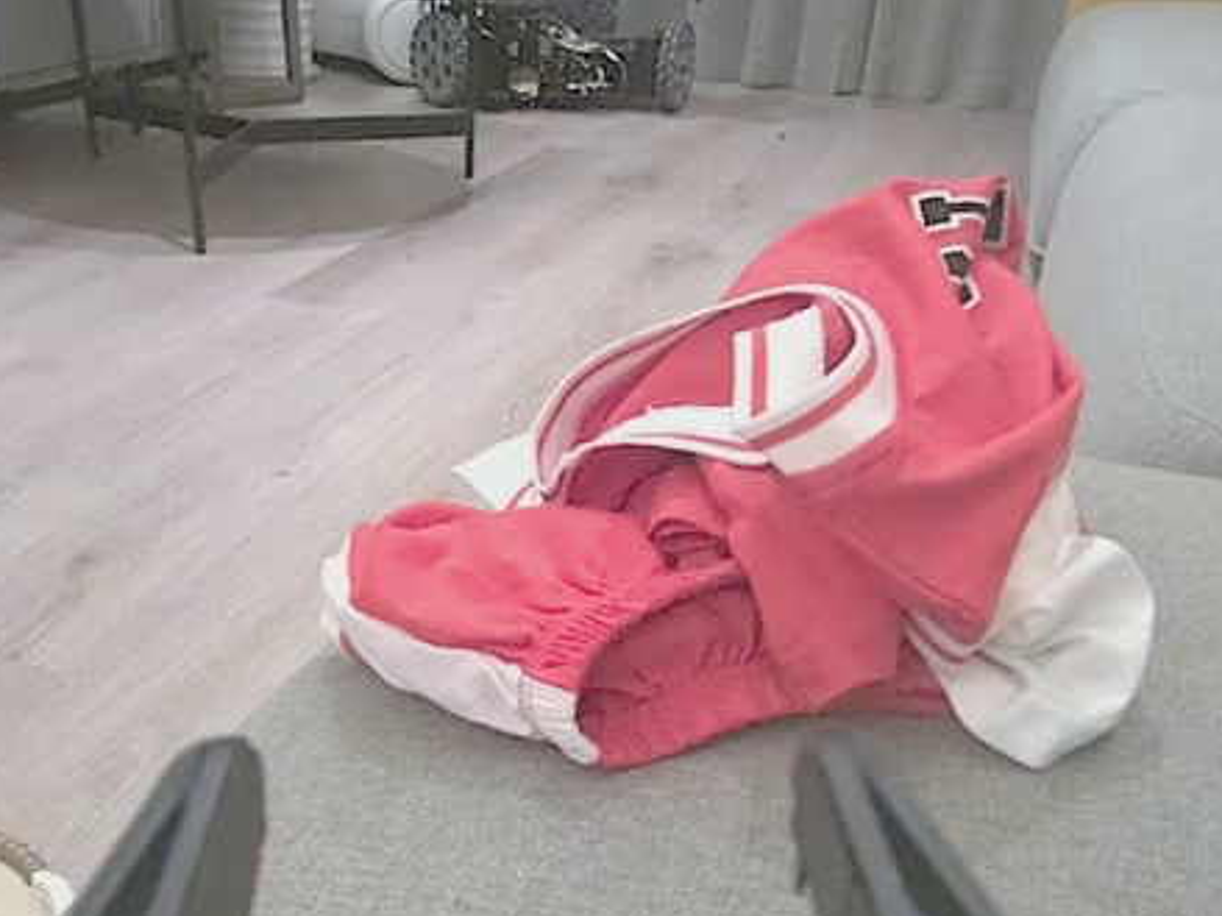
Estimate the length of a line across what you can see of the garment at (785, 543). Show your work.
Physical size: about 17.3 cm
Opposite edges: (409, 690), (1071, 433)
Size in pixels = sqrt((1071 - 409)^2 + (690 - 433)^2) = 710 px
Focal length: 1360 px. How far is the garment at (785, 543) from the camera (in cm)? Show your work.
Distance from the camera = focal length * physical size / size in pixels = 1360 * 17.3 / 710 = 33.1 cm
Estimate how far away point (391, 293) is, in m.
1.91
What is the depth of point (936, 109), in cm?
349.1
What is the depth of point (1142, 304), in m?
0.83
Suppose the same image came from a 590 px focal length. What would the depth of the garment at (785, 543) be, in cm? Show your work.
Distance from the camera = focal length * physical size / size in pixels = 590 * 17.3 / 710 = 14.4 cm
